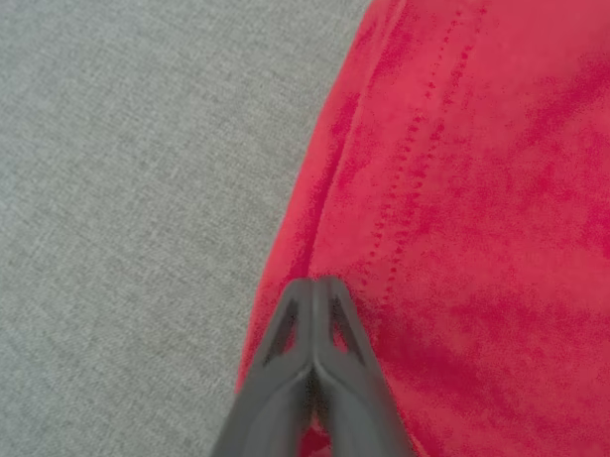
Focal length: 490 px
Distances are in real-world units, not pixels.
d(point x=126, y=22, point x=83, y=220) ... 8 centimeters
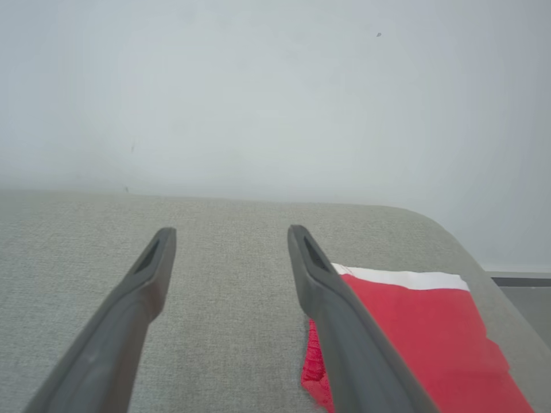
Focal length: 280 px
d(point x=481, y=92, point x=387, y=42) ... 19 centimeters
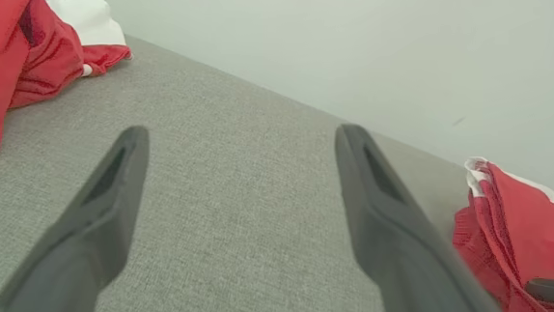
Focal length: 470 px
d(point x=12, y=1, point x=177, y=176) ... 16 centimeters
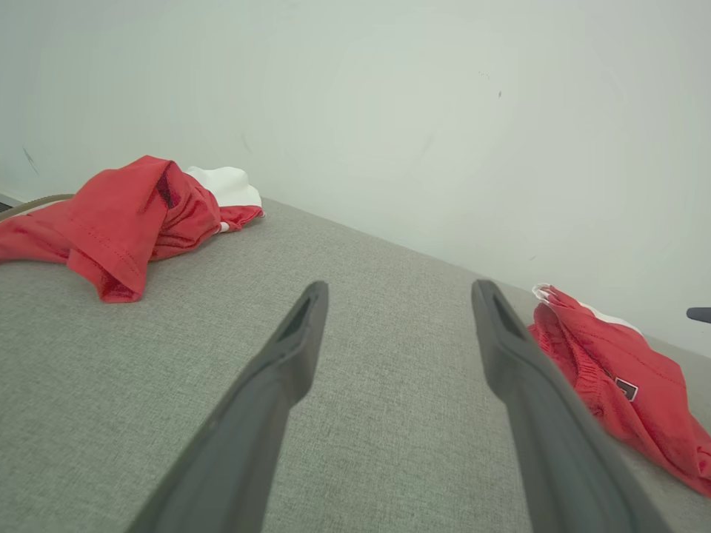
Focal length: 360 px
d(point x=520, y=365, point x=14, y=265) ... 39 centimeters
